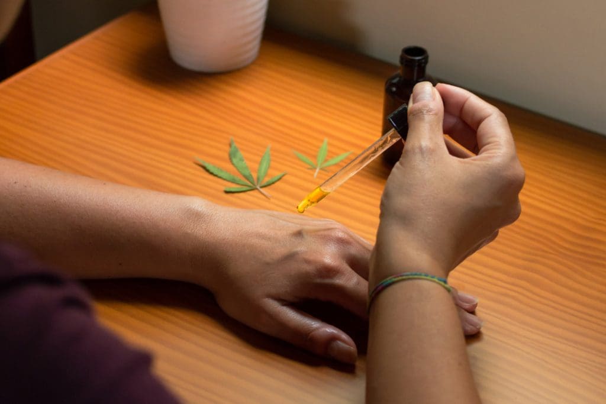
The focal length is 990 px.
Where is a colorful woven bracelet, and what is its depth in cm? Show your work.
Position in the image: (406, 277)
Opposite edges: (368, 294), (445, 278)
Size in pixels = √((445 − 368)² + (294 − 278)²) = 79 px
Physical size ≈ 4.5 cm
Depth = focal length × physical size ÷ size in pixels = 990 × 4.5 ÷ 79 = 56.4 cm
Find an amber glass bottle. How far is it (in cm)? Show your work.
Position in the image: (402, 91)
Opposite edges: (384, 161), (415, 46)
Size in pixels = √((415 − 384)² + (161 − 46)²) = 119 px
Physical size ≈ 9.2 cm
Depth = focal length × physical size ÷ size in pixels = 990 × 9.2 ÷ 119 = 76.5 cm
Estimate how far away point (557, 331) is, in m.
0.660
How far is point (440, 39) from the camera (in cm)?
89.5
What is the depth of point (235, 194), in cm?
75.2
